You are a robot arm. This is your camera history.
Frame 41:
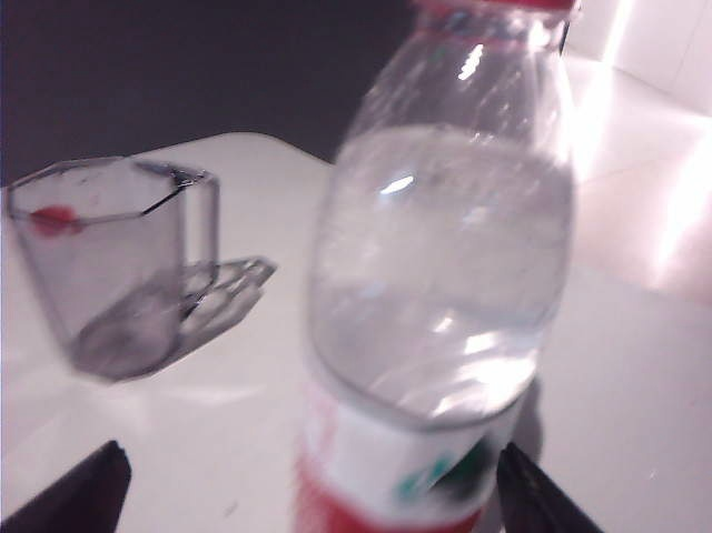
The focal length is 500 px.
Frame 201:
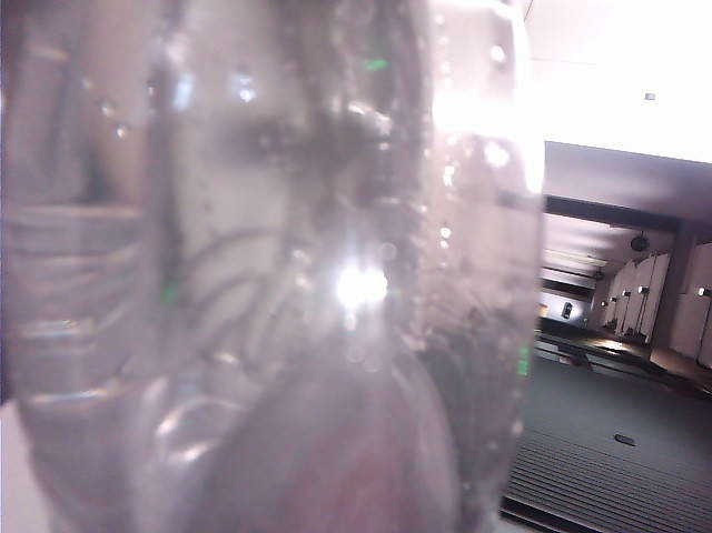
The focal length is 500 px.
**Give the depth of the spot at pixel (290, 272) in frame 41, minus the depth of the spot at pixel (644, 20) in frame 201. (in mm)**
-3393 millimeters

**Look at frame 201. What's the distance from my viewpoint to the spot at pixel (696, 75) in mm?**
3645 millimeters

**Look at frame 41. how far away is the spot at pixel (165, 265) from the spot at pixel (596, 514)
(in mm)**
245 millimeters

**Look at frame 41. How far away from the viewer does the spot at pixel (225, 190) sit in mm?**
504 millimeters

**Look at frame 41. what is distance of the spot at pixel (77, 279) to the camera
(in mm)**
240 millimeters

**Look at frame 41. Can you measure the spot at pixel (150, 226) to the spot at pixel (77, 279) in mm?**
41 millimeters

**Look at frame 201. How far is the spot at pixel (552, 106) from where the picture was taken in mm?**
3844 millimeters

